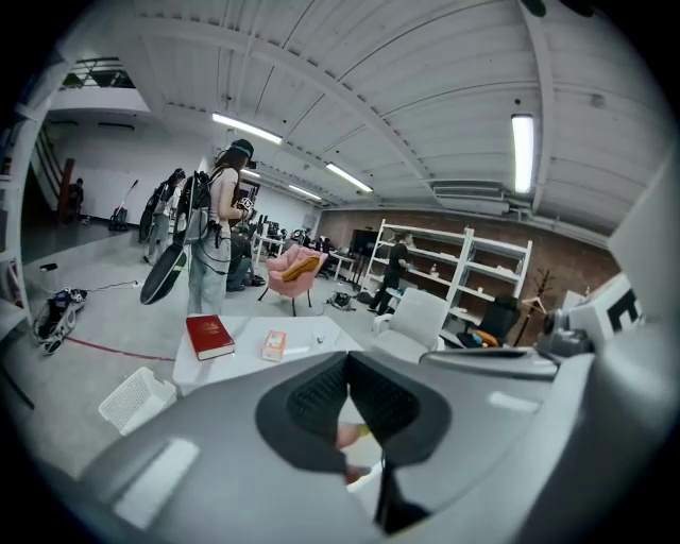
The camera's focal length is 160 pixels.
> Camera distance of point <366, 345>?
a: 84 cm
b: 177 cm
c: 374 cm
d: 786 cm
b
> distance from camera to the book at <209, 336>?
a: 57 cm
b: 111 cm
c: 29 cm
a
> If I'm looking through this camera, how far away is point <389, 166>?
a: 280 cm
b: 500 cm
a
